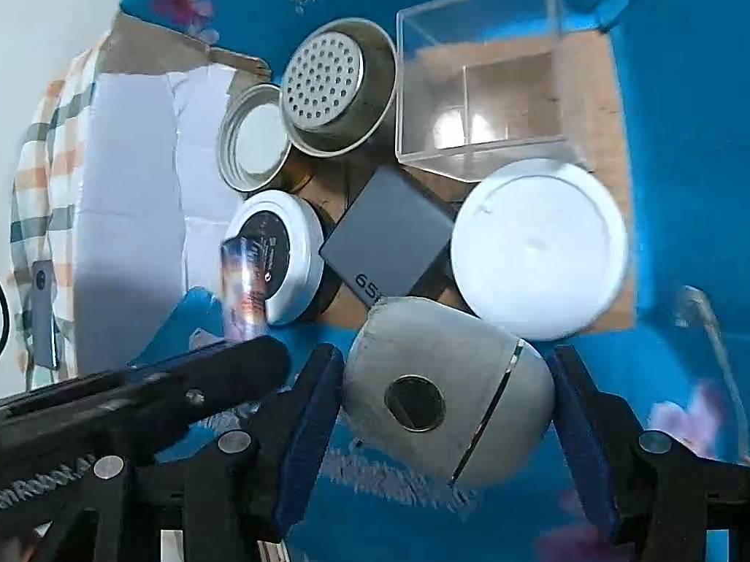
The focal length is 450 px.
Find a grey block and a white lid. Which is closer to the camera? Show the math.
Grey block: pixel (388, 247), depth ≈ 19.5 cm
White lid: pixel (538, 247), depth ≈ 15.7 cm
Comparison: 15.7 < 19.5
Answer: white lid
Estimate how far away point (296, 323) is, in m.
0.235
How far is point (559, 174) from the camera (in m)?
0.154
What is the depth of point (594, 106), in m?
0.186
